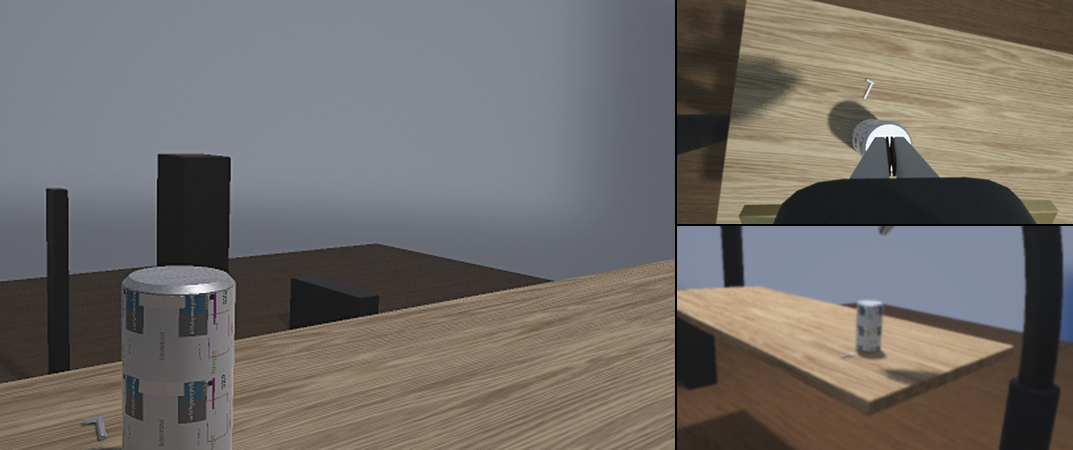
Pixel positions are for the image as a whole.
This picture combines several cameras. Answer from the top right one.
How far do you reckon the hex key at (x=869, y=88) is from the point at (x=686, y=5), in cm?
118 cm

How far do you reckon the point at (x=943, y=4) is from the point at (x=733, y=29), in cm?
108 cm

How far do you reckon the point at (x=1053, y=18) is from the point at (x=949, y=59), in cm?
151 cm

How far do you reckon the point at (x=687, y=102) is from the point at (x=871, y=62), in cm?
109 cm

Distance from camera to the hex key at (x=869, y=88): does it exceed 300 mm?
yes

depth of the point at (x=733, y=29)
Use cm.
117 cm

